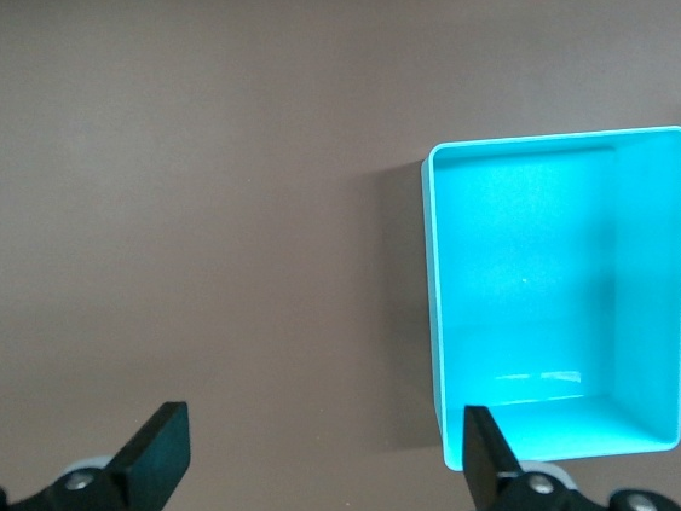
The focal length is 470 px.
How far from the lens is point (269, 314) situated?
53.9 centimetres

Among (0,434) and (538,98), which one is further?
(0,434)

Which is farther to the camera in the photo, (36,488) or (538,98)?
(36,488)

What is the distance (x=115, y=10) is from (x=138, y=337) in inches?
13.97

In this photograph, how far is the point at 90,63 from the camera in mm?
498

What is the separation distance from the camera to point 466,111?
50.2 centimetres

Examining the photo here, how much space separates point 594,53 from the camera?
0.490 meters

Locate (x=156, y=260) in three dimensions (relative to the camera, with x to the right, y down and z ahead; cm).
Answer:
(-20.5, 0.5, 53.1)

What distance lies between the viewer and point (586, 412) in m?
0.522

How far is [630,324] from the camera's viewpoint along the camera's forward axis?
1.657 feet

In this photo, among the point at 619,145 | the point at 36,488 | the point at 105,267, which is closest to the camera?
the point at 619,145

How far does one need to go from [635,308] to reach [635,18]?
0.316 metres

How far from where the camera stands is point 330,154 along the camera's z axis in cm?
51.1

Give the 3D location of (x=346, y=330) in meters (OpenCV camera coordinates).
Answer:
(0.007, 0.086, 0.542)

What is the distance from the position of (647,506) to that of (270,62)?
0.498m

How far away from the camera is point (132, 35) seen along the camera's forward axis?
49.3 cm

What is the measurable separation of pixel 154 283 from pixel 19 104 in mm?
235

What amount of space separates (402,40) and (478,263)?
25.9 centimetres

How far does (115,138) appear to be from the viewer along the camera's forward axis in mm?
510

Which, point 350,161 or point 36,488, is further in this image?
point 36,488

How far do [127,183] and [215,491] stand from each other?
37.8cm

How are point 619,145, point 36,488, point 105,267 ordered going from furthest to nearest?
1. point 36,488
2. point 105,267
3. point 619,145

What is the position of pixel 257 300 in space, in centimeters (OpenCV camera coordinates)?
(-9.4, 5.1, 53.7)
